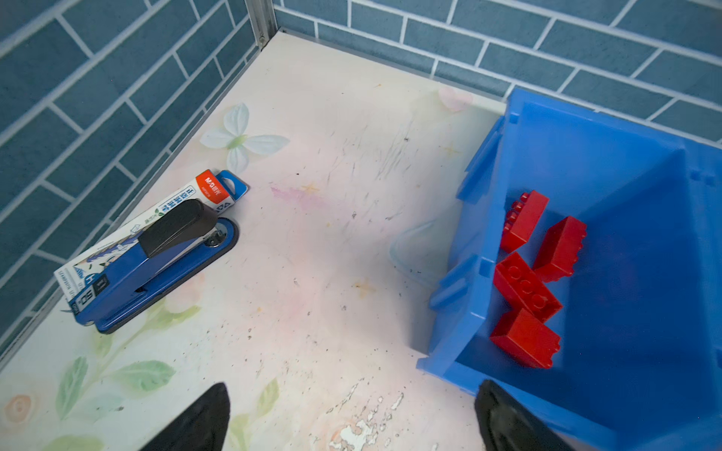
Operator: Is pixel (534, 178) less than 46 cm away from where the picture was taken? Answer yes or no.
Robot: Yes.
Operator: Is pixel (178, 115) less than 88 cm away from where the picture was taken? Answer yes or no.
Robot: Yes.
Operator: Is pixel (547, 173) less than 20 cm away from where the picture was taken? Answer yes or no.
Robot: No.
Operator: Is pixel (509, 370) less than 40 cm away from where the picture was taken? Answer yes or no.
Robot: Yes.
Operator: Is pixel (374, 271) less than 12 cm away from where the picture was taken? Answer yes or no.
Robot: No.
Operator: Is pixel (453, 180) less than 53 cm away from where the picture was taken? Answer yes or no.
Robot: Yes.
